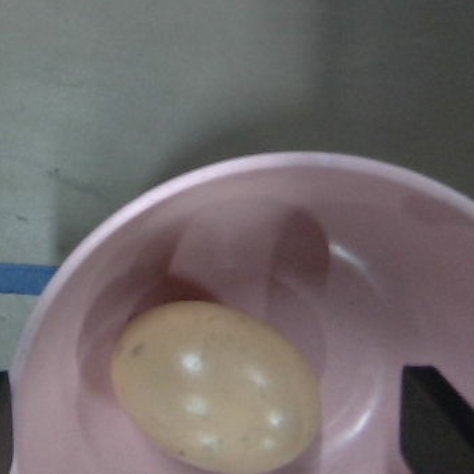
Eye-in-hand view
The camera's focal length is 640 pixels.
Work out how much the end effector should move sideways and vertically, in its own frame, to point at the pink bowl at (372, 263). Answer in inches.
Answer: The gripper should go 2.0 in to the right and 0.9 in up.
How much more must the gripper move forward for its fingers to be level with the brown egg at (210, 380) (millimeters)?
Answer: 7 mm.
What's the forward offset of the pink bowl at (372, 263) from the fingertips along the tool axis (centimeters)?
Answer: 2.6 cm.
